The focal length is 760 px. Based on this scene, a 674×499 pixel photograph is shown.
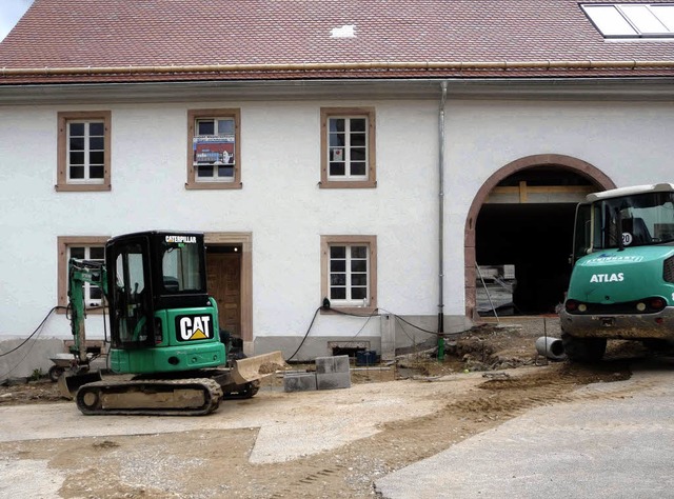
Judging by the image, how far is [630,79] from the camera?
1591 centimetres

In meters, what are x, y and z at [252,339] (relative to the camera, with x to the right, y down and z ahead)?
(-1.81, 1.92, 16.27)

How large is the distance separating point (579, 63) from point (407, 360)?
23.7 ft

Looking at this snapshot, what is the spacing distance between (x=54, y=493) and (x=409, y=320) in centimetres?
1042

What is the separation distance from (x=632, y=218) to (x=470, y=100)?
6186 millimetres

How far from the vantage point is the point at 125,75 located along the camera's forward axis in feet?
54.2

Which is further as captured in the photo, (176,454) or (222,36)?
(222,36)

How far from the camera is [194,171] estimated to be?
16.6 metres

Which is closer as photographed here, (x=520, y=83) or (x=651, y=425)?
(x=651, y=425)

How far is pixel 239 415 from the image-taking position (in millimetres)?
10055

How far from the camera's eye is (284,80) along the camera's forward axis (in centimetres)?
1597

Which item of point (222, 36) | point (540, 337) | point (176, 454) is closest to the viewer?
point (176, 454)

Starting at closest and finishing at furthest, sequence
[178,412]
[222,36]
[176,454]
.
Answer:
1. [176,454]
2. [178,412]
3. [222,36]

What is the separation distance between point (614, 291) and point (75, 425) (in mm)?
7451

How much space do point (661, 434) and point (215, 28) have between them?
1461 cm

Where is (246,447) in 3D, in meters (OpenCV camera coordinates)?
(-0.94, 2.07, 7.93)

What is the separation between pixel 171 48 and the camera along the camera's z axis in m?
17.7

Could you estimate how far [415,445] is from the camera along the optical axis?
754 centimetres

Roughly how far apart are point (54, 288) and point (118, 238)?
6.87m

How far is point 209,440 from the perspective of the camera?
8406 millimetres

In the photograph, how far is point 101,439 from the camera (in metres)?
8.81

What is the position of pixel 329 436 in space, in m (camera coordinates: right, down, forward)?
(-0.09, 2.03, 8.25)

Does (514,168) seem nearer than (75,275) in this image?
No
